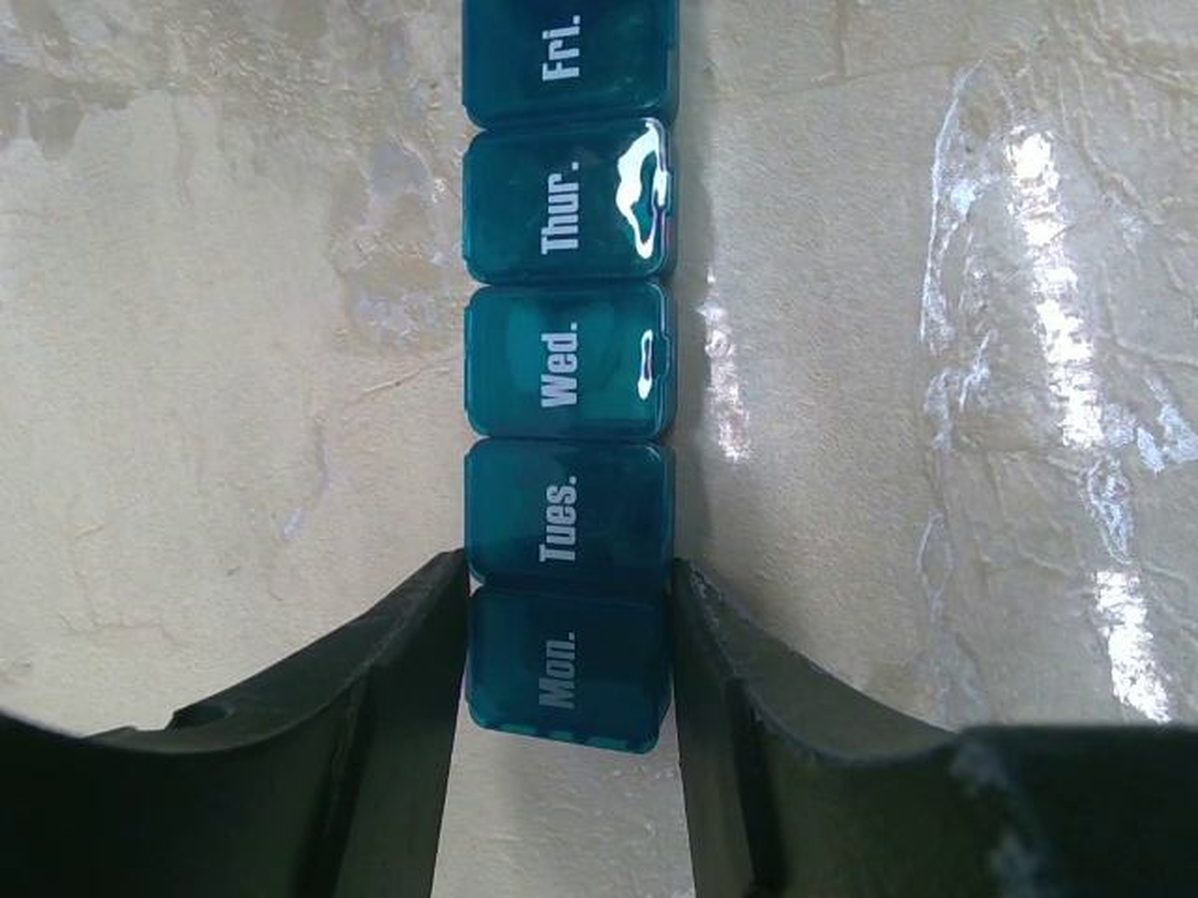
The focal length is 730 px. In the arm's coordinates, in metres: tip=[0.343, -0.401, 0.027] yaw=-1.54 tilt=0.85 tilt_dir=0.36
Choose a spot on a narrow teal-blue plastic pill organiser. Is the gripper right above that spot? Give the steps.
Narrow teal-blue plastic pill organiser: pixel (571, 79)
Where the gripper would land: (570, 575)
Offset right in the picture: about 0.005 m
Offset up in the picture: about 0.093 m
Picture right, in the arm's axes = (cos(yaw), sin(yaw)) = (cos(-1.54), sin(-1.54)) = (0.031, -1.000)
Picture up, in the arm's axes = (-sin(yaw), cos(yaw)) = (1.000, 0.031)
Move = offset right * picture right + offset up * picture up = 0.005 * (0.031, -1.000) + 0.093 * (1.000, 0.031) = (0.093, -0.002) m
Target = tip + move = (0.343, -0.401) + (0.093, -0.002) = (0.436, -0.403) m
Distance to move = sqrt(0.093^2 + (-0.002)^2) = 0.093 m
Lined up (within 0.02 m)? 0.093 >= 0.02, so no
